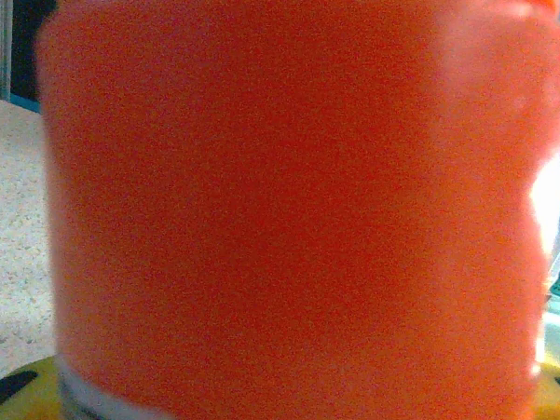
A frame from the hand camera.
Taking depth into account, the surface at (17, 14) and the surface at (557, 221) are 31.3 inches apart.
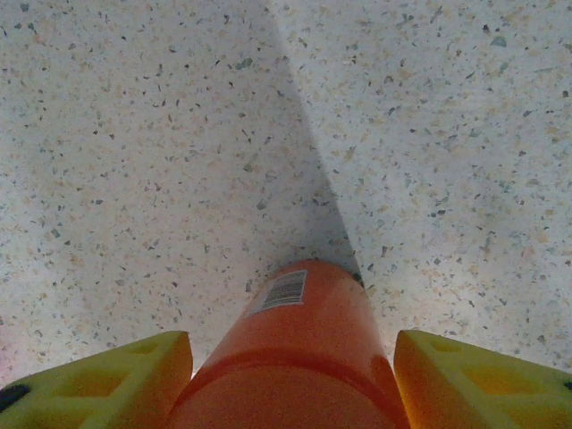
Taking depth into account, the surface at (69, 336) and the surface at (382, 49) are 7.7 inches apart.
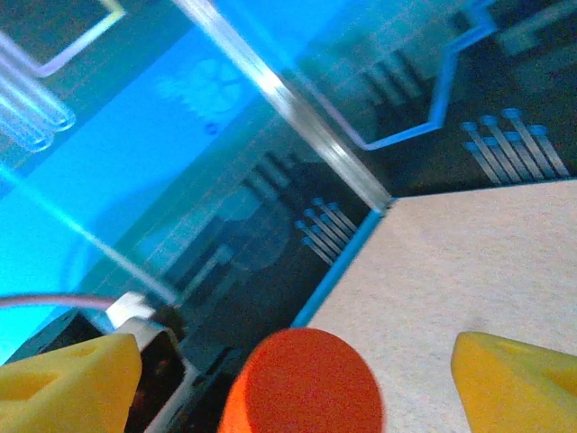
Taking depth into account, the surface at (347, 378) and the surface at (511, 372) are 2.5 inches apart.
